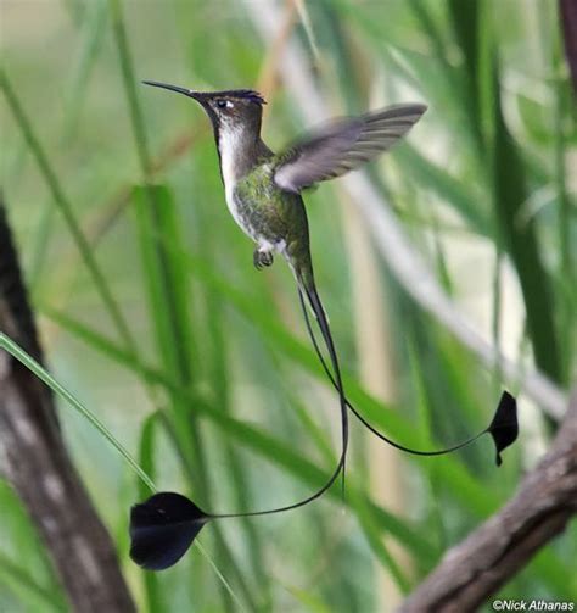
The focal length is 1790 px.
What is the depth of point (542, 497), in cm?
73.0
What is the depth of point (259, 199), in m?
0.51
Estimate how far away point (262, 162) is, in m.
0.51
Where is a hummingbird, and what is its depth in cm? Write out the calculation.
Pixel: (284, 238)
Endpoints: (240, 516), (317, 128)
Apparent size = √((317 - 240)² + (516 - 128)²) = 396 px
Real size ≈ 11.2 cm
Depth = focal length · real size / apparent size = 1790 · 11.2 / 396 = 50.6 cm
